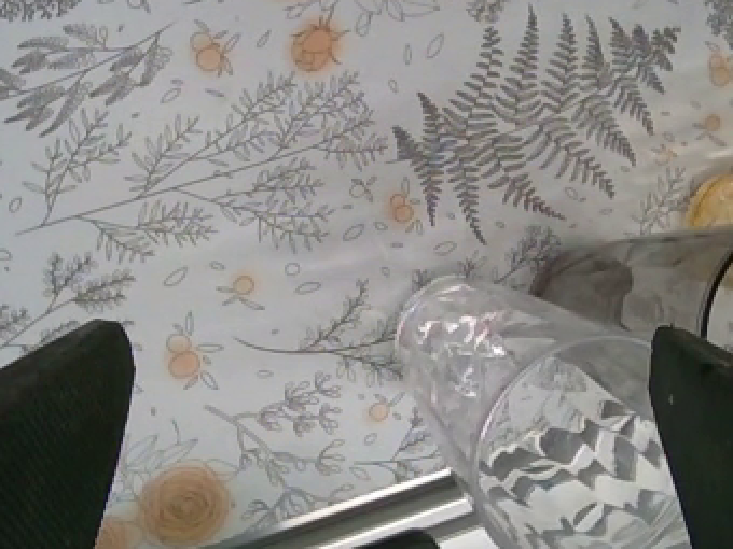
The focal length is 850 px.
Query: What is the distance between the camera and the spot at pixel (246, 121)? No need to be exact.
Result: That's 36 centimeters.
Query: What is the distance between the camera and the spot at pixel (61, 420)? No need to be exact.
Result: That's 12 centimeters.
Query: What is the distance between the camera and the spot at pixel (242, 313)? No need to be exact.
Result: That's 37 centimeters.
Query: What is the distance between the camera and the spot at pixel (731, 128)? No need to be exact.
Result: That's 43 centimeters.
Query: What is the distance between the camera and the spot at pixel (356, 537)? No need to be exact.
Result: That's 41 centimeters.
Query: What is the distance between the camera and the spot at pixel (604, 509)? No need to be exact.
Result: That's 27 centimeters.
